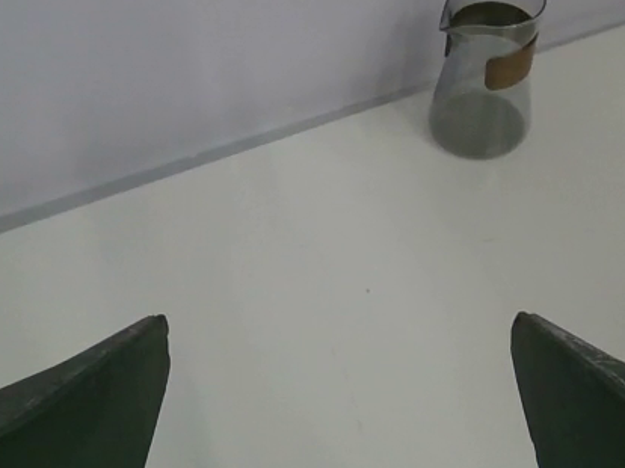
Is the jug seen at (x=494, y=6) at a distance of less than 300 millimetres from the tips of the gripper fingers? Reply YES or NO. NO.
